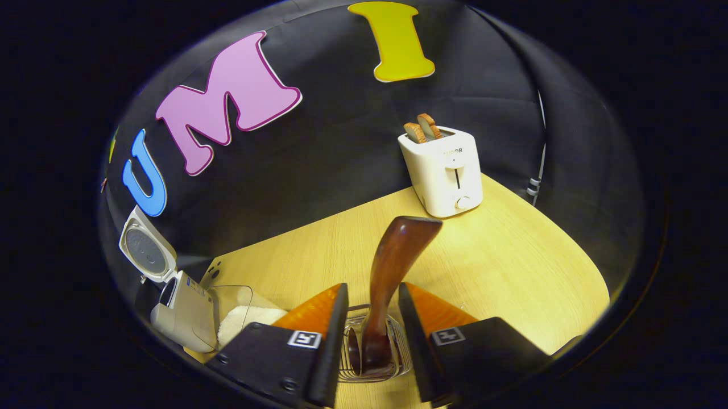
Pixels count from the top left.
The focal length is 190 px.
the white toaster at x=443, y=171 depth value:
10.6 in
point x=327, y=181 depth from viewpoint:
17.4 in
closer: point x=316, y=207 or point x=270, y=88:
Point x=270, y=88
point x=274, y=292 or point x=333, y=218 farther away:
Point x=333, y=218
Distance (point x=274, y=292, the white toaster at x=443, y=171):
17.1 in
